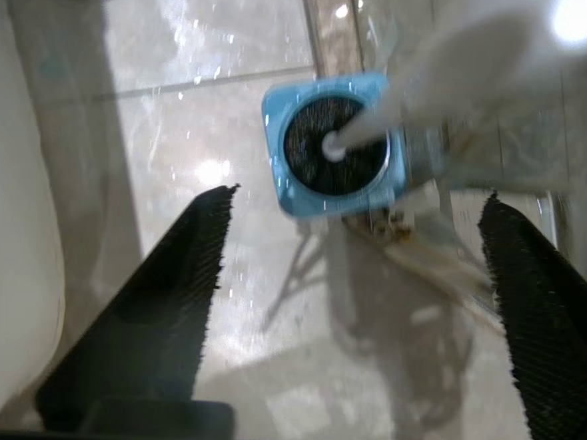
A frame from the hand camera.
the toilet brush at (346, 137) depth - 32.6 cm
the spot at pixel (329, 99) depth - 32.8 cm
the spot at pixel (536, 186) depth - 50.6 cm
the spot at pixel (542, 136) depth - 50.3 cm
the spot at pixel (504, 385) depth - 55.5 cm
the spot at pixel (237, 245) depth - 51.3 cm
